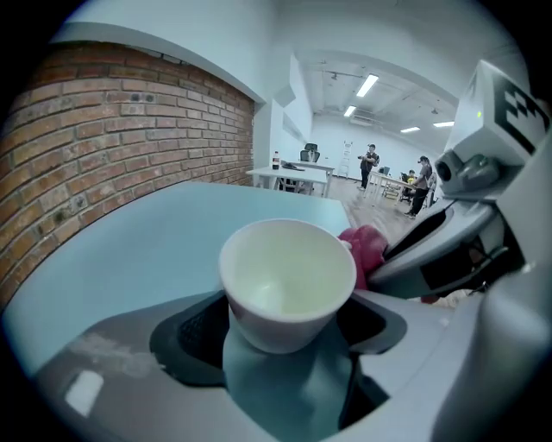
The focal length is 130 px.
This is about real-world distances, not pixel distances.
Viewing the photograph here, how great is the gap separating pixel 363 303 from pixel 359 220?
2.38 m

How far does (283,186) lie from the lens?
166.8cm

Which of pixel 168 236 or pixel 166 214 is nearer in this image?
pixel 168 236

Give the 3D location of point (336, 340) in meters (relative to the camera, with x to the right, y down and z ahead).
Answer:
(0.059, 0.117, 0.100)

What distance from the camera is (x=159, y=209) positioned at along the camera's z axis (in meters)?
0.32

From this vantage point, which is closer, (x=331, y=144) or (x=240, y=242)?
(x=240, y=242)

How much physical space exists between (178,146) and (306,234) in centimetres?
80.8

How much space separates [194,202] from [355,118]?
20.635 feet

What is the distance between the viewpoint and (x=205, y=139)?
677 millimetres

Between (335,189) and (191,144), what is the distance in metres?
3.66

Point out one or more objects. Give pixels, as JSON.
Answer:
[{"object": "pink cloth", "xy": [367, 249]}, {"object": "white mug", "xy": [288, 281]}]

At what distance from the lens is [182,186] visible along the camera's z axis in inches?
20.52

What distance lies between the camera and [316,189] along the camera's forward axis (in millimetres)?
3363

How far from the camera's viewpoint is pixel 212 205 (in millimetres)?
359

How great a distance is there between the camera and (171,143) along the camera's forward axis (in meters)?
0.48

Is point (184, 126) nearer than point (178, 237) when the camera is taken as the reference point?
No

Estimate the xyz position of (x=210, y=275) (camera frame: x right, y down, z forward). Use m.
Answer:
(-0.096, 0.070, 0.163)

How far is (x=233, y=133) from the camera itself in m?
0.90
